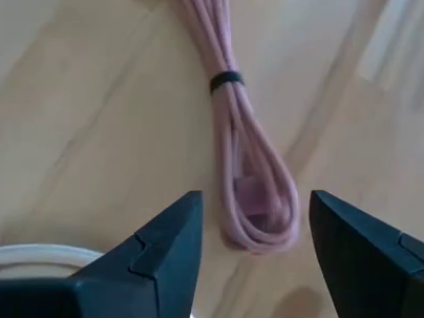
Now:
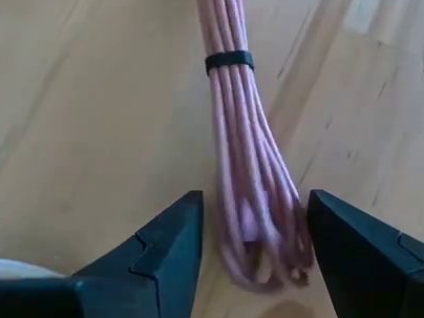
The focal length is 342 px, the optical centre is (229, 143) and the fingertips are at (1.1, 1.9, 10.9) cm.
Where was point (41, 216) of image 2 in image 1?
[96, 210]
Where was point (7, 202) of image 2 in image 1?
[67, 197]
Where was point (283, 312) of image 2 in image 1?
[299, 298]
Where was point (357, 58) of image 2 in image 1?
[364, 101]
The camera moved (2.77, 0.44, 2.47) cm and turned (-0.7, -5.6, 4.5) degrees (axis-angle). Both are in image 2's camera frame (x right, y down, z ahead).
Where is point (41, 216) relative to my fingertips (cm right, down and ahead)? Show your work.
Match in image 1: (96, 210)
Lens distortion: small
With the camera's turn undone = (96, 210) rotated by (0.7, 5.6, -4.5) degrees = (139, 212)
Disparity in x = 139 − 41 = 98 px
Pixels from centre = 139 − 229 = -90 px
Depth = (focal length × move right − pixels from centre × move ahead) / disparity = (342 × 2.77 − (-90) × 2.47) / 98 = (947.34 − (-222.3)) / 98 = 1169.64 / 98 = 11.9 cm
Right of the camera = (x − centre x) × depth / focal length = (41 − 229) × 11.9 / 342 = -6.5 cm
Down from the camera = (y − centre y) × depth / focal length = (216 − 143) × 11.9 / 342 = 2.5 cm
From the fingertips = (right, down, depth) − fingertips = (-6.5, 2.5, 11.9) − (1.1, 1.9, 10.9) = (-7.6, 0.6, 1.0) cm
If I closed now, would that point be between the fingertips? no
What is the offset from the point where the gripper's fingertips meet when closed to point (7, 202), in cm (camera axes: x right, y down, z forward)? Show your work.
Match in image 1: (67, 197)
Lens distortion: small
With the camera's turn undone = (67, 197) rotated by (0.7, 5.6, -4.5) degrees = (111, 201)
Disparity in x = 111 − 7 = 104 px
Pixels from centre = 111 − 229 = -118 px
Depth = (focal length × move right − pixels from centre × move ahead) / disparity = (342 × 2.77 − (-118) × 2.47) / 104 = (947.34 − (-291.46)) / 104 = 1238.8 / 104 = 11.9 cm
Right of the camera = (x − centre x) × depth / focal length = (7 − 229) × 11.9 / 342 = -7.7 cm
Down from the camera = (y − centre y) × depth / focal length = (202 − 143) × 11.9 / 342 = 2.1 cm
From the fingertips = (right, down, depth) − fingertips = (-7.7, 2.1, 11.9) − (1.1, 1.9, 10.9) = (-8.8, 0.2, 1.0) cm
If I closed now, would that point be between the fingertips? no
